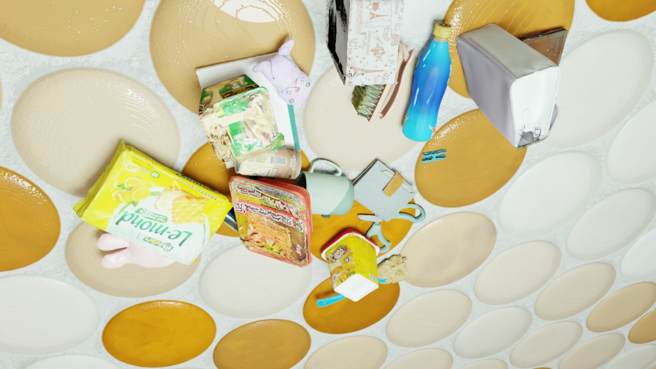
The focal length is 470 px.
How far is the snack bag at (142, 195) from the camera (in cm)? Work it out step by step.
Endpoints: (97, 179), (210, 239)
Actual span: about 23.8 cm
Span in the image = sqrt((210 - 97)^2 + (239 - 179)^2) = 128 px
Depth = focal length * actual span / span in the image = 470 * 23.8 / 128 = 87.4 cm
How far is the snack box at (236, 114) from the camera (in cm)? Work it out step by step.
Endpoints: (224, 81), (251, 157)
Actual span: about 13.3 cm
Span in the image = sqrt((251 - 224)^2 + (157 - 81)^2) = 81 px
Depth = focal length * actual span / span in the image = 470 * 13.3 / 81 = 77.2 cm
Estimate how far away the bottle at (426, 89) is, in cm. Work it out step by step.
Endpoints: (446, 23), (413, 141)
Actual span: about 22.4 cm
Span in the image = sqrt((446 - 413)^2 + (141 - 23)^2) = 123 px
Depth = focal length * actual span / span in the image = 470 * 22.4 / 123 = 85.6 cm
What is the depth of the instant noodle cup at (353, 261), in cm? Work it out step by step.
Endpoints: (352, 229), (352, 301)
Actual span: about 16.4 cm
Span in the image = 301 - 229 = 72 px
Depth = focal length * actual span / span in the image = 470 * 16.4 / 72 = 107.1 cm
